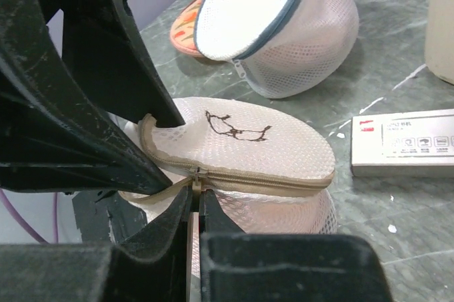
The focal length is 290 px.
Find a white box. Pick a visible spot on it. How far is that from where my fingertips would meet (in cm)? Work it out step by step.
Where the fingertips would meet: pixel (199, 194), depth ~ 14.9 cm
White box: pixel (420, 142), depth ~ 25.3 cm
Ahead = object depth - fingertip depth = 25.3 - 14.9 = 10.4 cm
Right of the fingertips ~ 19.1 cm
Down from the fingertips ~ -3.3 cm
Total distance = sqrt(ahead**2 + right**2 + down**2) = sqrt(10.4**2 + 19.1**2 + (-3.3)**2) = 22.0 cm
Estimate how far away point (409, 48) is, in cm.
33.5
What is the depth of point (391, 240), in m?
0.260
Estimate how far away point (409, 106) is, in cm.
30.6
